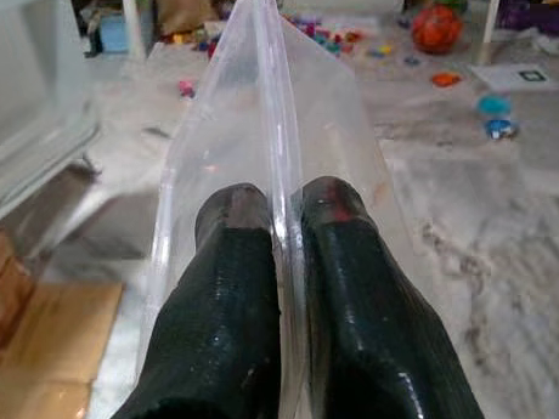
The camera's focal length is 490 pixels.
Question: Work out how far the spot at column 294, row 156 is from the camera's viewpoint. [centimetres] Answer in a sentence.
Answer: Measured from the camera, the spot at column 294, row 156 is 9 cm away.

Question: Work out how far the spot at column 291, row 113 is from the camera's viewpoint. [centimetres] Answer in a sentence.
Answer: Measured from the camera, the spot at column 291, row 113 is 10 cm away.

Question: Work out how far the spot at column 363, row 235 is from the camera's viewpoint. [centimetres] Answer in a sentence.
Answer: Measured from the camera, the spot at column 363, row 235 is 7 cm away.

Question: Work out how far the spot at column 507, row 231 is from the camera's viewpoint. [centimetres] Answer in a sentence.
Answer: Measured from the camera, the spot at column 507, row 231 is 122 cm away.

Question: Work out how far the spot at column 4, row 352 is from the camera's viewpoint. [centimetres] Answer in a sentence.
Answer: Measured from the camera, the spot at column 4, row 352 is 94 cm away.

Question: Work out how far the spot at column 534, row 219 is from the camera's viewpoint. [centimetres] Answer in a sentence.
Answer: Measured from the camera, the spot at column 534, row 219 is 125 cm away.

